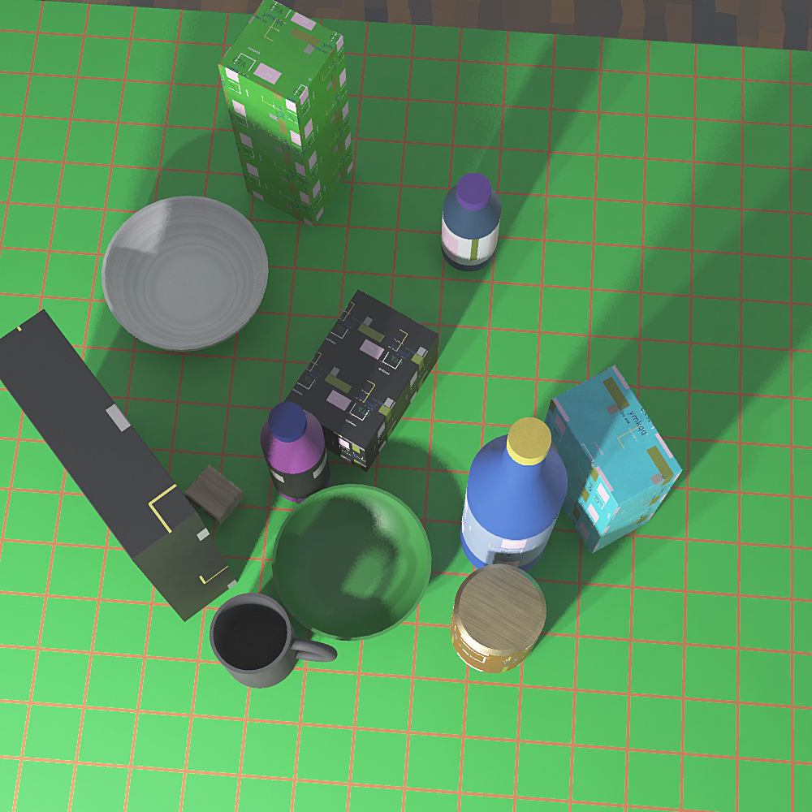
Which is farther from the spot the photo was taken from, the bottle at <513, 497> or the bowl at <352, 562>?
=> the bowl
Compute the depth of the can at <497, 618> in camera coordinates. Measure in m. No need to be exact.
=> 1.2 m
Is the box at <609, 458> nearer the camera than the spot at pixel <552, 388>, or is it the reverse?
=> the box at <609, 458>
How much distance separates the camera from the spot at pixel <527, 611> in m? No need to be exact.
=> 1.2 m
Estimate the camera's range to the spot at pixel <372, 491>. Measure in m. No need to be exact.
=> 1.3 m
Give me the range from the camera to the spot at pixel <118, 417>. Measure in m. No need to be exact.
=> 1.1 m
